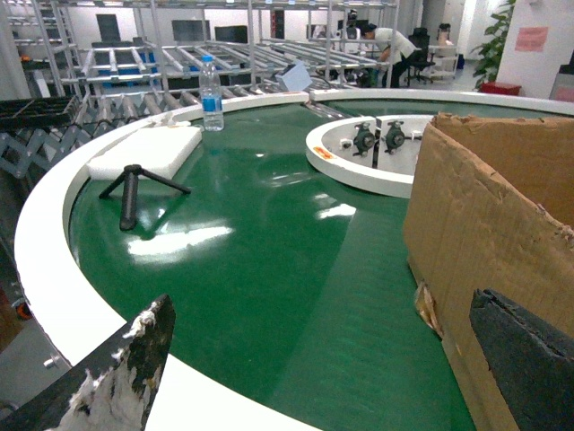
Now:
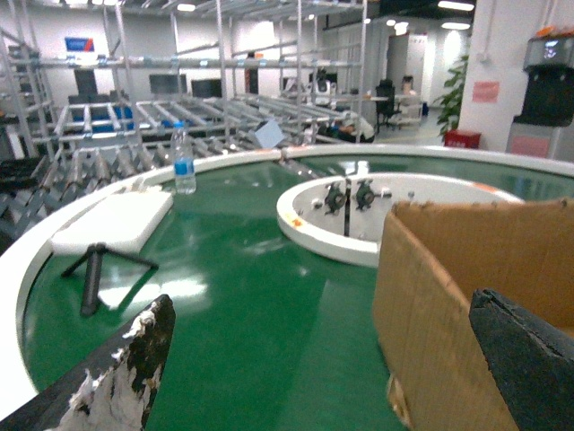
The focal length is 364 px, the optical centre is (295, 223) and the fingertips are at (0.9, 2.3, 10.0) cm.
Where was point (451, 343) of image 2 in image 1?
[491, 231]
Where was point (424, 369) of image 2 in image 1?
[458, 266]
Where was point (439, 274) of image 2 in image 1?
[483, 168]
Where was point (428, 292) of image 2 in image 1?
[468, 189]
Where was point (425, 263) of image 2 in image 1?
[467, 161]
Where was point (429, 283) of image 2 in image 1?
[470, 180]
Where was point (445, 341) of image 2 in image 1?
[484, 231]
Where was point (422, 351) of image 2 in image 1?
[457, 249]
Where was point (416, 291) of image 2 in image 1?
[454, 192]
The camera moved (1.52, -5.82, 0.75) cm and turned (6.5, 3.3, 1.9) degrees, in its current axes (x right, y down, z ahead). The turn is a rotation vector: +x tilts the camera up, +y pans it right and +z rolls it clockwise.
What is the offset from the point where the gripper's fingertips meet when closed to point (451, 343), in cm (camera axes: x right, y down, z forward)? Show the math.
Same point in image 1: (491, 231)
Lens distortion: small
Corrected for the turn = (491, 231) rotated by (-6.5, -3.3, -1.9) degrees = (467, 266)
Parallax in y = 266 - 343 = -77 px
Pixels from centre = 266 - 223 = 43 px
Depth = (focal length * move down - pixels from centre * move ahead) / parallax = (364 * (-5.82) - 43 * 0.75) / (-77) = (-2118.48 - 32.25) / (-77) = -2150.73 / (-77) = 27.9 cm
Right of the camera = (x - centre x) * depth / focal length = (451 - 295) * 27.9 / 364 = 12.0 cm
Down from the camera = (y - centre y) * depth / focal length = (343 - 223) * 27.9 / 364 = 9.2 cm
From the fingertips = (right, down, depth) - fingertips = (12.0, 9.2, 27.9) - (0.9, 2.3, 10.0) = (11.1, 6.9, 17.9) cm
Between the fingers? no
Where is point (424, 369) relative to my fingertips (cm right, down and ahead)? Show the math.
Same point in image 1: (458, 266)
Lens distortion: small
Corrected for the turn = (458, 266) rotated by (-6.5, -3.3, -1.9) degrees = (438, 302)
Parallax in y = 302 - 369 = -67 px
Pixels from centre = 302 - 223 = 79 px
Depth = (focal length * move down - pixels from centre * move ahead) / parallax = (364 * (-5.82) - 79 * 0.75) / (-67) = (-2118.48 - 59.25) / (-67) = -2177.73 / (-67) = 32.5 cm
Right of the camera ≈ 11.6 cm
Down from the camera ≈ 13.2 cm
From the fingertips = (right, down, depth) - fingertips = (11.6, 13.2, 32.5) - (0.9, 2.3, 10.0) = (10.7, 10.9, 22.5) cm
Between the fingers? no
